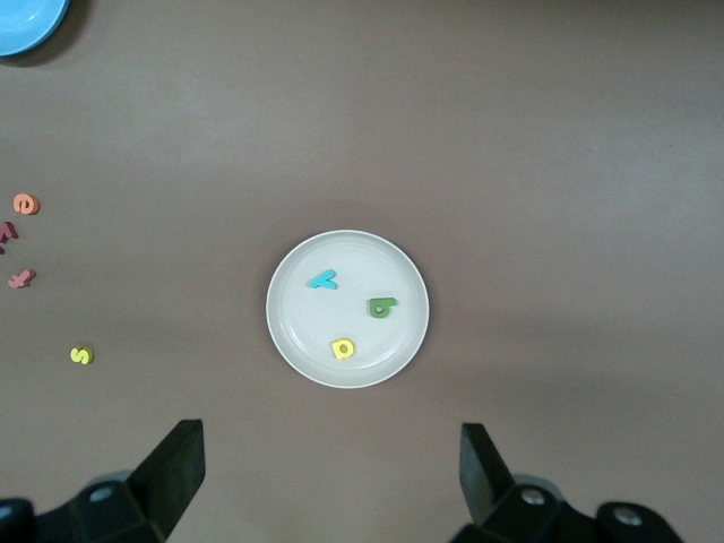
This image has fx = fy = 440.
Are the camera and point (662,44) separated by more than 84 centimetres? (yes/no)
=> No.
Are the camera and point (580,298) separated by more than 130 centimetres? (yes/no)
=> No.
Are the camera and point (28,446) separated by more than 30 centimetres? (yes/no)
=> Yes.
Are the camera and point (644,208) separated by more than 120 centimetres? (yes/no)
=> No.
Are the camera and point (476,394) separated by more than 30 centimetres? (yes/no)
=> Yes.
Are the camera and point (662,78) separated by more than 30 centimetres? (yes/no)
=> Yes.
